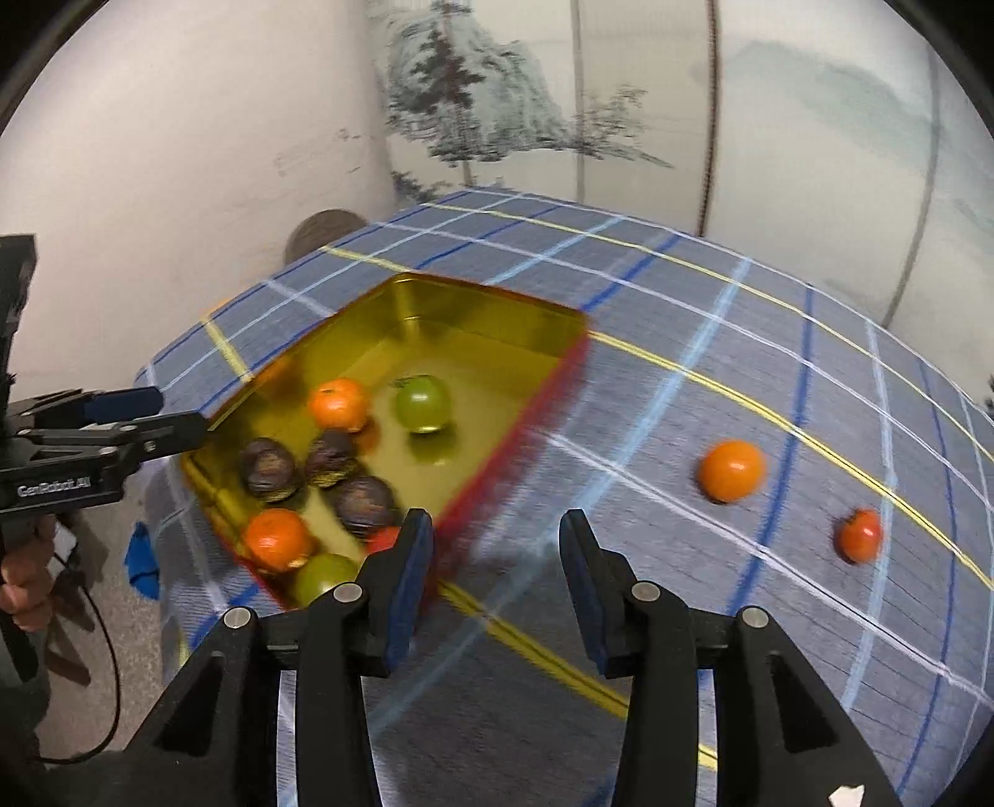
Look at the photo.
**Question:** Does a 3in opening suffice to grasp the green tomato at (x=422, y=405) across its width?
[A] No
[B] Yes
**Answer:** B

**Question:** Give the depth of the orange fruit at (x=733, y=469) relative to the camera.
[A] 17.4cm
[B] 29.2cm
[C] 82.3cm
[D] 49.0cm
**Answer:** A

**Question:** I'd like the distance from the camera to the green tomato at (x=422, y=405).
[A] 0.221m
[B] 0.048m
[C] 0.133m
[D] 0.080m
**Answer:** A

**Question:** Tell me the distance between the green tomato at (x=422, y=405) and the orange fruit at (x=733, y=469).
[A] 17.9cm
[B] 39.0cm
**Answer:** A

